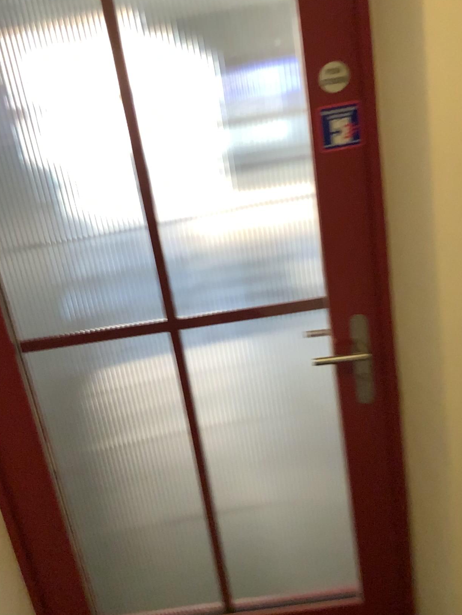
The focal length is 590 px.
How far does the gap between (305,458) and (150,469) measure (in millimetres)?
714

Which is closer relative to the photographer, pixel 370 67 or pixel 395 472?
pixel 370 67

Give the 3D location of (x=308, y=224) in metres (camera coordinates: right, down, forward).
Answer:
(0.18, -0.19, 1.37)

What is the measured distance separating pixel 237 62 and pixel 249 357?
80.9 inches

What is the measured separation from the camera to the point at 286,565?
2.16 metres

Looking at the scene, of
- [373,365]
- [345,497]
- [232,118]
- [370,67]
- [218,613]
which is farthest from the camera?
[345,497]

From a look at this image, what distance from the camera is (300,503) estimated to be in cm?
244

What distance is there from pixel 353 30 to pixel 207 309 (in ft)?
2.27

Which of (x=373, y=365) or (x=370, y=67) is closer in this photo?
(x=370, y=67)

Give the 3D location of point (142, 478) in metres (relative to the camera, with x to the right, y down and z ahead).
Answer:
(-0.41, 0.79, 2.75)

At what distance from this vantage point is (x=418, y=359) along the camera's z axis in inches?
45.6

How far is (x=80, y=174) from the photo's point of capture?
1.33 meters

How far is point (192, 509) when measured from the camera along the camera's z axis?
253 centimetres

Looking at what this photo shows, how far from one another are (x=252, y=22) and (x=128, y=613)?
1833mm

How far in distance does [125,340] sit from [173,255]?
34 cm

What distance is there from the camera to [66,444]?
2697 millimetres

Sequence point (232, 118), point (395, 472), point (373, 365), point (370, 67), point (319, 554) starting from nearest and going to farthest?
1. point (370, 67)
2. point (232, 118)
3. point (373, 365)
4. point (395, 472)
5. point (319, 554)

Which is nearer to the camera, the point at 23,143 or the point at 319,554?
the point at 23,143

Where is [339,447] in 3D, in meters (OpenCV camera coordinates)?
(0.48, 0.62, 2.64)

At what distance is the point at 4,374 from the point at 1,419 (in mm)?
123

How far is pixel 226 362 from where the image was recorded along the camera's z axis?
3160 millimetres

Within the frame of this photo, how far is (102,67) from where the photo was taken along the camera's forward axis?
1252mm

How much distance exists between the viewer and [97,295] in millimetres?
1448
